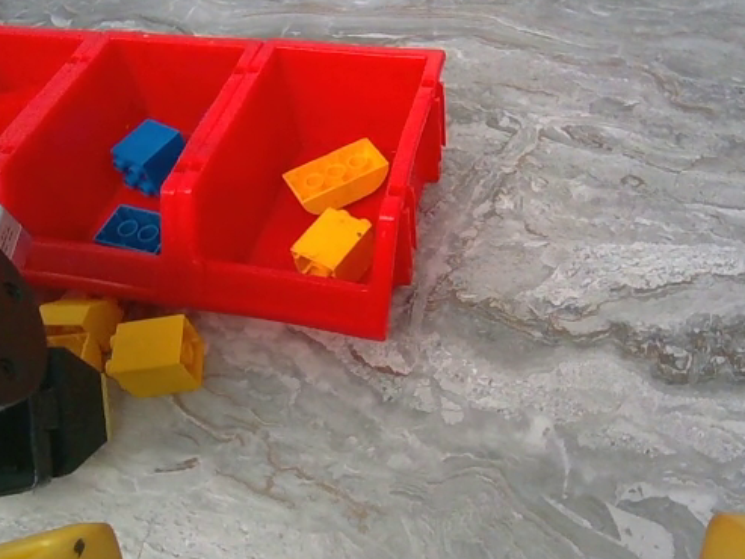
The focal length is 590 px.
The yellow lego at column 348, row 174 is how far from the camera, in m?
I'd estimate 0.389 m.

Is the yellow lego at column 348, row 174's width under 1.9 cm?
Nope

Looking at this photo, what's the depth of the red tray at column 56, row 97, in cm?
That's 36.4 cm.

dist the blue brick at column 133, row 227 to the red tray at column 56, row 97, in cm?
The distance is about 9.1 cm.

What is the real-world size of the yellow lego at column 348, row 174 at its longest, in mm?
Around 64 mm, longest side.

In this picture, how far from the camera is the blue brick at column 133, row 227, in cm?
Somewhere near 37.9 cm.

